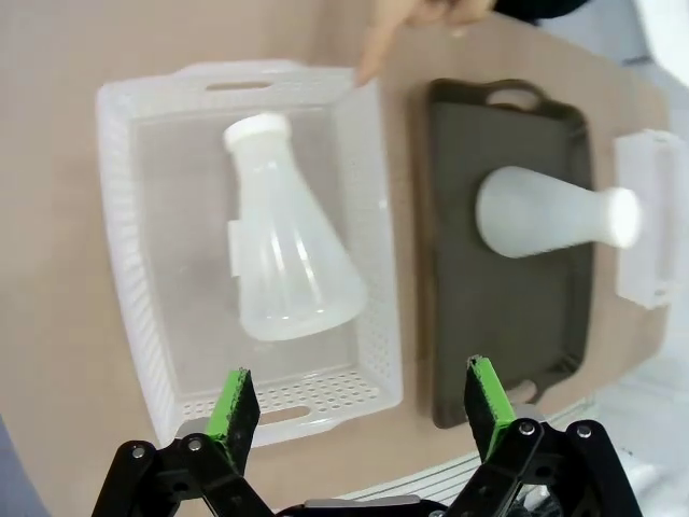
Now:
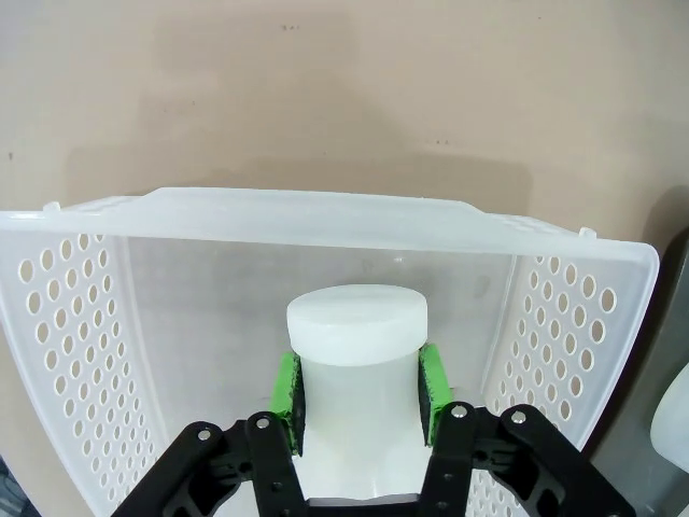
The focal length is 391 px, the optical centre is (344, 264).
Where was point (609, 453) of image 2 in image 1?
[460, 260]
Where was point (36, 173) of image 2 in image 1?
[78, 116]
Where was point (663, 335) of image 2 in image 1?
[450, 163]
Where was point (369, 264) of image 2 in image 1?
hidden
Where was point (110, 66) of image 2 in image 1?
[128, 58]
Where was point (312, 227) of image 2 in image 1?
[241, 71]
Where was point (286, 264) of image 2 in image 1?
[221, 139]
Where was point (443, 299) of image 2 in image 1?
[299, 147]
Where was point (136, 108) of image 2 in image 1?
[143, 76]
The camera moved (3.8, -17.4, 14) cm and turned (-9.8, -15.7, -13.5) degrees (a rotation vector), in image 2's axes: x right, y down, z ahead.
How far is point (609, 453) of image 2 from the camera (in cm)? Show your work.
In image 1: (460, 260)
Lens distortion: too large to triangulate
Depth by eye ≈ 22.6 cm
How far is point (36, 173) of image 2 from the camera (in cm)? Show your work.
In image 1: (78, 116)
Lens distortion: too large to triangulate
Depth by eye ≈ 14.5 cm
